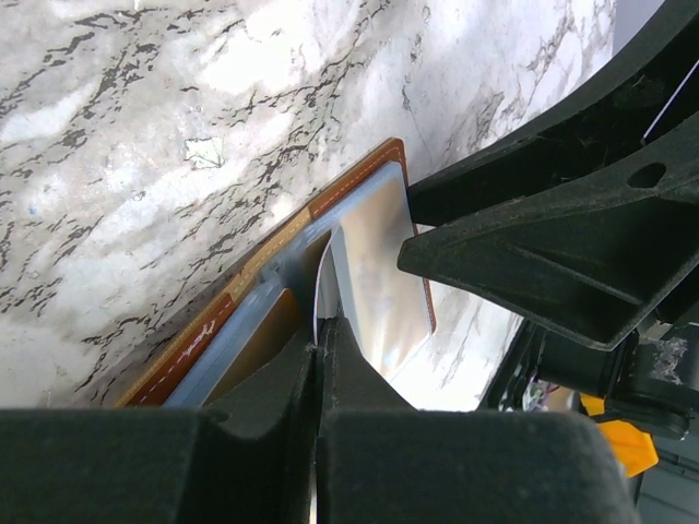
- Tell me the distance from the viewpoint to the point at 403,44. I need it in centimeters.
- 18.2 cm.
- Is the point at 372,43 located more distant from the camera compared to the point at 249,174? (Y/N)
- Y.
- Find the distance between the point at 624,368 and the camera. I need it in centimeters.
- 36.9 cm.
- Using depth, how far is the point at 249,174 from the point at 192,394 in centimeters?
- 6.2 cm.
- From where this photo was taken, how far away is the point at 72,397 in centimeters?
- 10.4 cm.
